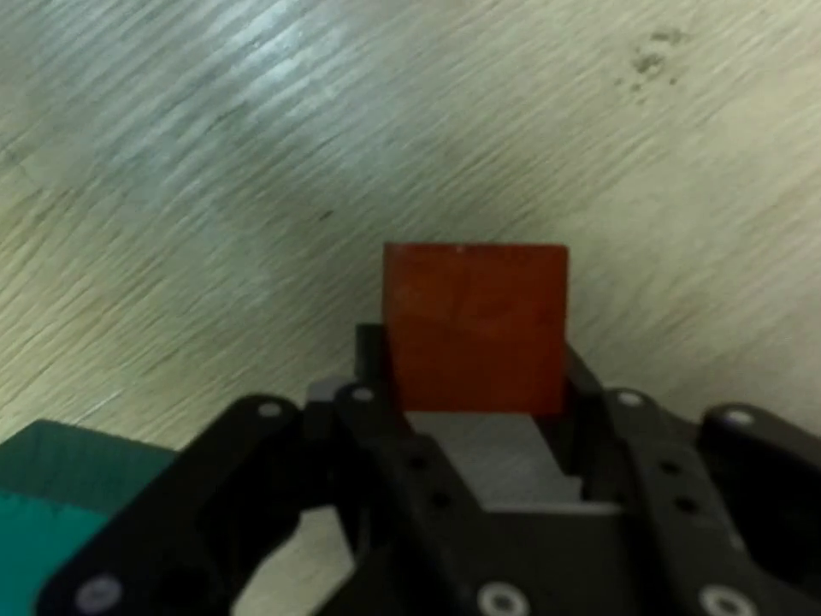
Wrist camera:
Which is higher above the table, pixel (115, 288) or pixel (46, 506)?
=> pixel (46, 506)
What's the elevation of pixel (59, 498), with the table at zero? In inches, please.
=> 2.0
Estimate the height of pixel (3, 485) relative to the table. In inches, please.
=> 1.9
